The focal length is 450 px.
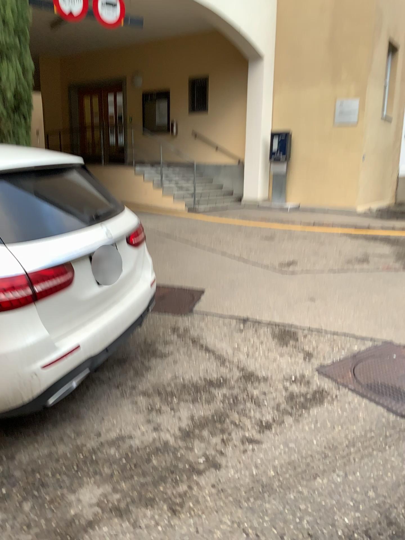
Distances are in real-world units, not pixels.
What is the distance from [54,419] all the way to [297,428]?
1.29 meters

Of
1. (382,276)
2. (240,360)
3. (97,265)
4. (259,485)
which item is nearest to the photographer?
(259,485)

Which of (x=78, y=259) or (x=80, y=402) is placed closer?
(x=78, y=259)

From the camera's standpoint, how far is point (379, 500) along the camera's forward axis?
6.21ft

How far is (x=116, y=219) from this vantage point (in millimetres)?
2619

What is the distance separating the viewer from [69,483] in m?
1.97

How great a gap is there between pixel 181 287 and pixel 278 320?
3.62 ft

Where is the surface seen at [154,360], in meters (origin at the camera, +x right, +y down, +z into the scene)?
(-0.33, 0.66, 3.08)

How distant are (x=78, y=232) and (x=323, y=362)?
186 cm

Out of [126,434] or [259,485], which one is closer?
[259,485]

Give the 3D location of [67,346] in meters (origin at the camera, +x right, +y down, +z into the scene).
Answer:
(-0.62, 0.38, 2.06)

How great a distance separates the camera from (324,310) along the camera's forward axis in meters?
3.99

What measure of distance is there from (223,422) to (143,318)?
1.35 meters

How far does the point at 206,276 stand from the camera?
4.67m

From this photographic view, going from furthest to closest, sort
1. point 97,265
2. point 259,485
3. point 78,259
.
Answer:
point 97,265 → point 78,259 → point 259,485

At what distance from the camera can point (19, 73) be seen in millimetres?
4160

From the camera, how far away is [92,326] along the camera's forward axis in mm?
2271

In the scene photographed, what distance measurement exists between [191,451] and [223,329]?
58.0 inches

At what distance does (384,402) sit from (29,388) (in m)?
1.93

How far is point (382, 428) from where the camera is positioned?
7.79 ft

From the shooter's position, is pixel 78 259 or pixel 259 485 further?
pixel 78 259

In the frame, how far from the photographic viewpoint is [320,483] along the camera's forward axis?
1981mm

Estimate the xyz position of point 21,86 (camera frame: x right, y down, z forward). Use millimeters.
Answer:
(-1703, -1675, 4223)
